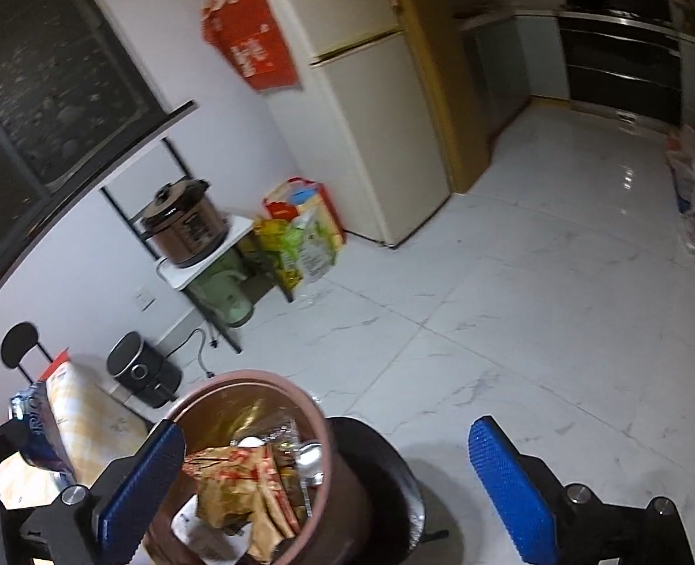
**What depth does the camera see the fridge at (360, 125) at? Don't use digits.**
one hundred twenty-one centimetres

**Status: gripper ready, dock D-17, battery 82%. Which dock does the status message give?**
The status message gives dock D-17.

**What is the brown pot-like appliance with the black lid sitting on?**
A chair with a white seat

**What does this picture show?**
It shows a tilted view of a room with a pale tiled floor, household appliances and an open container of rubbish, with a gripper's two blue-padded fingers in the foreground.

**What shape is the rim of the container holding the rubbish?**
The rim is round.

